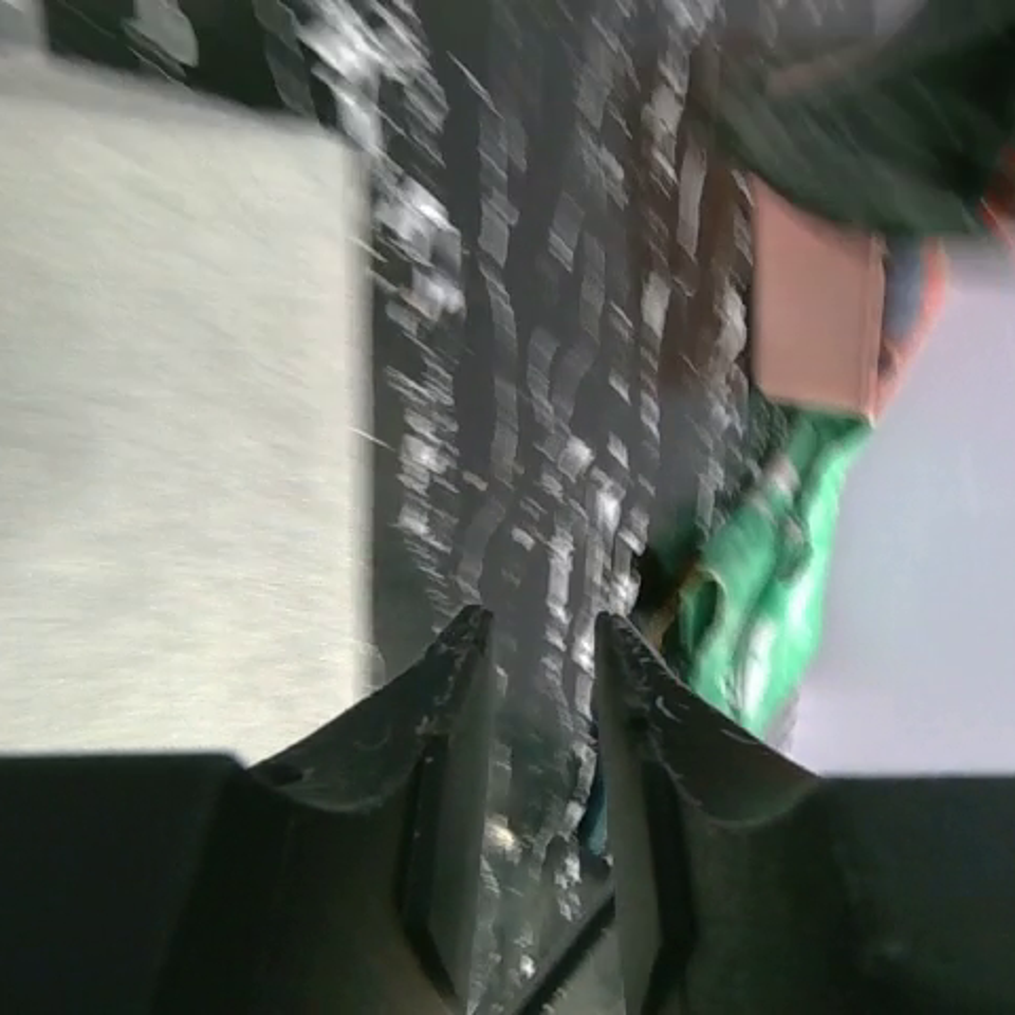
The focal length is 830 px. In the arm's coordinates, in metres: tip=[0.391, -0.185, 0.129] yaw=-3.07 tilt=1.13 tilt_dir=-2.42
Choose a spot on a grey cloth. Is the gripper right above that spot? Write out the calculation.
Grey cloth: pixel (125, 307)
Going straight down, the gripper lands at: (141, 518)
Gap right in the picture ≈ 0.002 m
Gap up in the picture ≈ 0.052 m
Picture right, in the arm's axes = (cos(yaw), sin(yaw)) = (cos(-3.07), sin(-3.07)) = (-0.997, -0.072)
Picture up, in the arm's axes = (-sin(yaw), cos(yaw)) = (0.072, -0.997)
Move = gap right × picture right + gap up × picture up = 0.002 × (-0.997, -0.072) + 0.052 × (0.072, -0.997) = (0.002, -0.052) m
New position = tip + move = (0.391, -0.185) + (0.002, -0.052) = (0.393, -0.237) m
Distance to move = √(0.002² + (-0.052)²) = 0.052 m
Lined up (within 0.02 m)? 0.052 ≥ 0.02, so no
